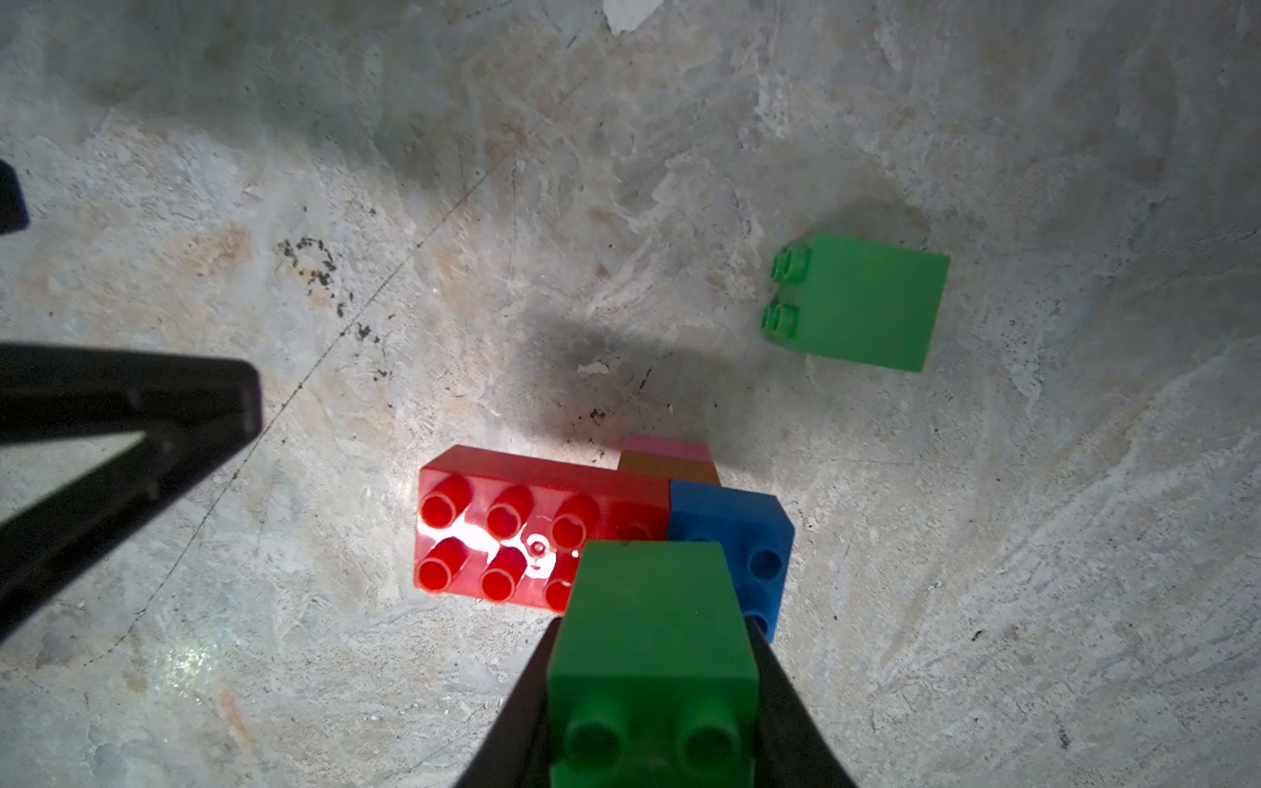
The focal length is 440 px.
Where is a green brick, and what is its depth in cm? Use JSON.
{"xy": [654, 668], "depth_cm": 6.3}
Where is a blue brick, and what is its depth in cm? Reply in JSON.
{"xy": [737, 518], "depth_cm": 10.9}
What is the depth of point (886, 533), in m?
0.171
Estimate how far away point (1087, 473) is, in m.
0.166
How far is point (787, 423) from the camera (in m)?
0.165
